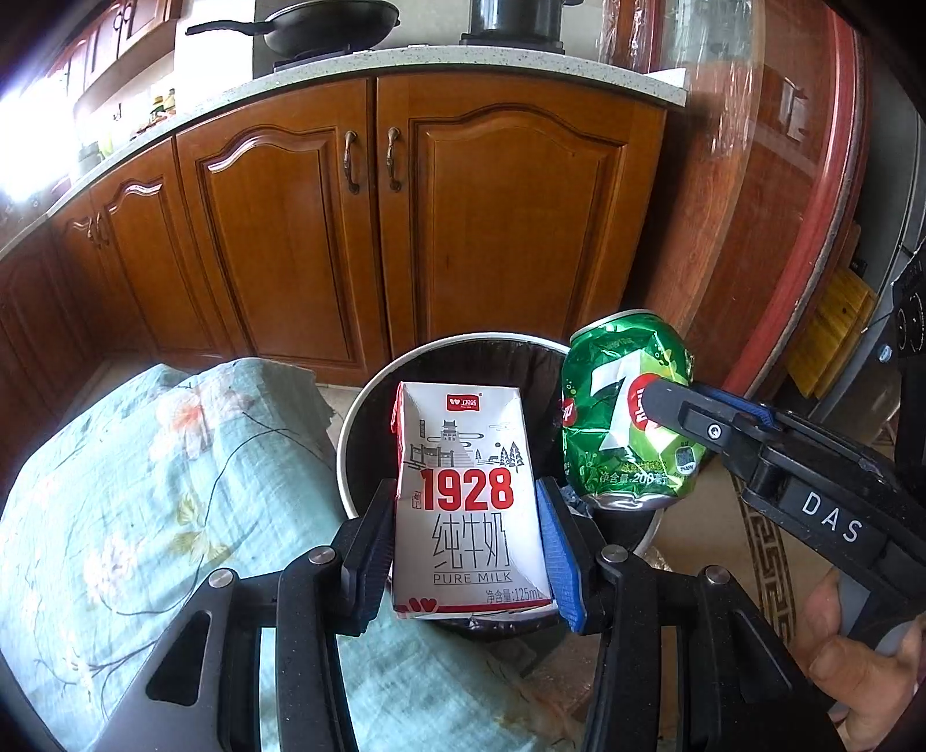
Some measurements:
**Question:** If the robot was trying to centre the floral blue cloth located at (181,476), did its aim overshoot to the right?
**Answer:** yes

**Question:** Which side should I shove the floral blue cloth located at (181,476) from, right or left, so it slides out of the frame across the closer side edge?
**Answer:** right

